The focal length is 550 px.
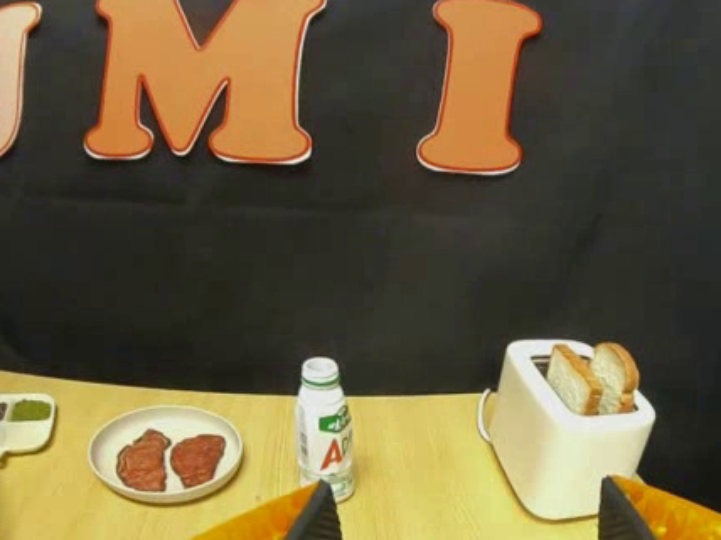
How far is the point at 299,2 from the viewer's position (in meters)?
0.701

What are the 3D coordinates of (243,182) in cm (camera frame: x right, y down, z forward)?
(-18.1, -14.7, 79.5)

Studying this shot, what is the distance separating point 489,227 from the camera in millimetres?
833

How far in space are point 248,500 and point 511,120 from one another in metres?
0.705

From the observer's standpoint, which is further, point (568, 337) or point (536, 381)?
point (568, 337)

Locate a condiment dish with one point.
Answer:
(5, 414)

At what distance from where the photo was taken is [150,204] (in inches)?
31.55

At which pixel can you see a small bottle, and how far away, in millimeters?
[325,426], 524 millimeters

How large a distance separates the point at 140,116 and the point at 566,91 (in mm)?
670

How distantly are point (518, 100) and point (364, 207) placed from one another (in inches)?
11.97

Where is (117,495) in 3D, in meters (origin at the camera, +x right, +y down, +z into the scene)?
(-0.308, 0.306, 0.552)

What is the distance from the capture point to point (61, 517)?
494 millimetres

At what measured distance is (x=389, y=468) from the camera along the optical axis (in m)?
0.621

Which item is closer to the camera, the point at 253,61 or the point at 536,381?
the point at 536,381

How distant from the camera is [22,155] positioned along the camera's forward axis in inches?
30.09

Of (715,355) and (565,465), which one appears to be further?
(715,355)

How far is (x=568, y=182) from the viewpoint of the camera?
0.810 metres

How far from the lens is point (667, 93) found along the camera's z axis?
75.9cm

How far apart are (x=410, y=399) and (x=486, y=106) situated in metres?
0.520
